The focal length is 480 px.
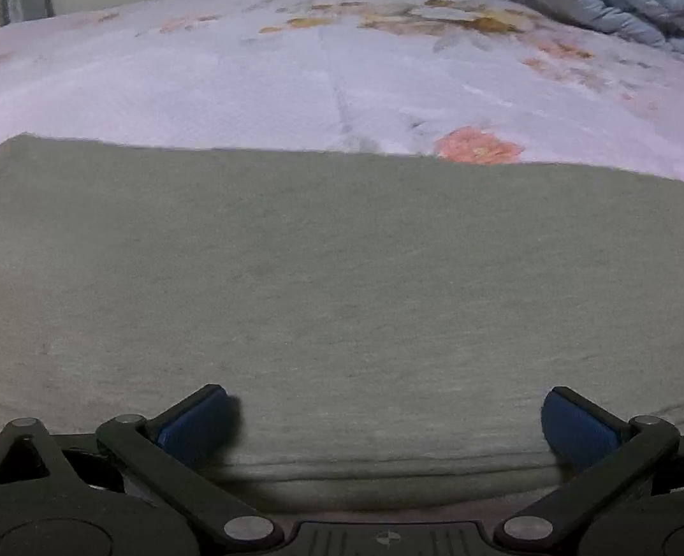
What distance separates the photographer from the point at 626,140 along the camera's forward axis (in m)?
0.328

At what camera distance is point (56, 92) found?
17.60 inches

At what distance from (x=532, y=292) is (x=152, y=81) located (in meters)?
0.417

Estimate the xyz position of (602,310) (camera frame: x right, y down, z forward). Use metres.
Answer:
(0.112, 0.014, 0.185)

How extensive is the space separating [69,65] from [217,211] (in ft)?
1.698

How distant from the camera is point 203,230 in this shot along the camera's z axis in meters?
0.225

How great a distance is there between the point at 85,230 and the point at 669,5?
102.5 centimetres

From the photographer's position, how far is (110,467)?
0.085 m

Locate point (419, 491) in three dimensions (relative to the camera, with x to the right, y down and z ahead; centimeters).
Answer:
(2.2, 6.4, 13.0)

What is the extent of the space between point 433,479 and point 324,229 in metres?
0.131

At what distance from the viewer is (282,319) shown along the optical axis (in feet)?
0.602

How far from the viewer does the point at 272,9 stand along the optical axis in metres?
0.710

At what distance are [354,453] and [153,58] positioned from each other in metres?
0.532

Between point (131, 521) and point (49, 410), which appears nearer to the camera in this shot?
point (131, 521)

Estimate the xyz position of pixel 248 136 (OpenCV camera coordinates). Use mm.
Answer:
(-65, -96, 311)

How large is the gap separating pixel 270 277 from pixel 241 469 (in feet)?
0.292

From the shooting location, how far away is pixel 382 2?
0.768m

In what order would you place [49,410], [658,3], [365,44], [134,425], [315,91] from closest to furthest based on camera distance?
[134,425], [49,410], [315,91], [365,44], [658,3]

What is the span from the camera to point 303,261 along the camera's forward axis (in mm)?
210

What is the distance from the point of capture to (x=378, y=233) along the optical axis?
0.739 ft

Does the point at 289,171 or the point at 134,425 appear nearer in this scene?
the point at 134,425

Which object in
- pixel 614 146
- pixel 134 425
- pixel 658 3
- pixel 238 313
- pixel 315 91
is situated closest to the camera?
pixel 134 425

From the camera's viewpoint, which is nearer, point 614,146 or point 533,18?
point 614,146
